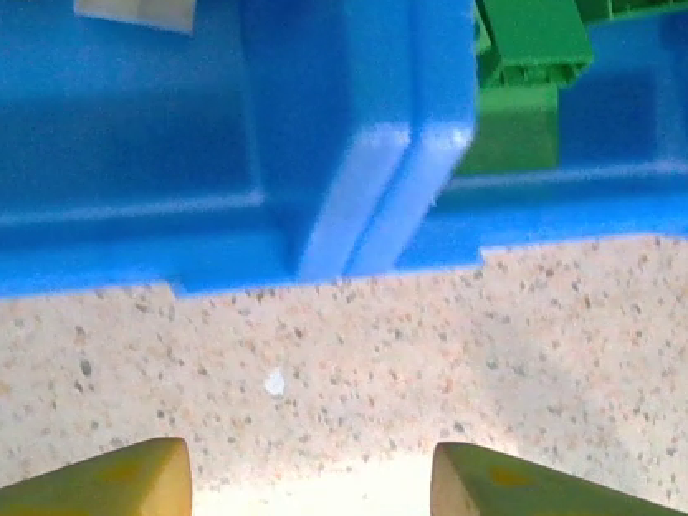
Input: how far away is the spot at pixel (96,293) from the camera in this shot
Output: It's roughly 8.0 in from the lens.
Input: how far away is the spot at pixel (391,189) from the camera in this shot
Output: It's roughly 4.7 in from the lens.
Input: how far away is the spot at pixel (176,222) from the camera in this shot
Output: It's roughly 7.0 in from the lens.
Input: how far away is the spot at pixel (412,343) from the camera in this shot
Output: It's roughly 9.3 in from the lens.
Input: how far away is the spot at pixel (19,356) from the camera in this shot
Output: It's roughly 7.9 in from the lens.
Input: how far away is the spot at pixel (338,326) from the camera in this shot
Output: It's roughly 9.0 in from the lens.
